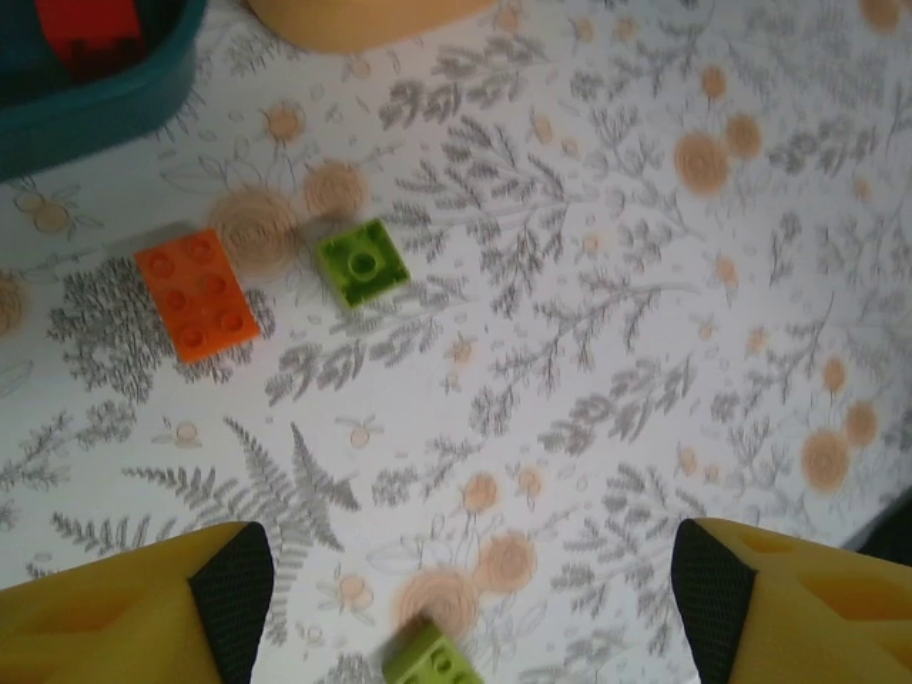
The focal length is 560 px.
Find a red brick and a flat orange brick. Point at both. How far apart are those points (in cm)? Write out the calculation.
Red brick: pixel (86, 24), depth ≈ 20.2 cm
Flat orange brick: pixel (197, 295), depth ≈ 22.1 cm
Difference across the image ≈ 10.3 cm
Depth difference = 22.1 − 20.2 = 1.9 cm
Total distance = √(difference across the image² + depth difference²) = √(10.3² + 1.9²) = 10.5 cm
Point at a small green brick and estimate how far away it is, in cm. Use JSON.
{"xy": [362, 265], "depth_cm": 24.3}
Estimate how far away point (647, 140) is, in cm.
32.3
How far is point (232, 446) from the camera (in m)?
0.239
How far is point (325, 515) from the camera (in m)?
0.249
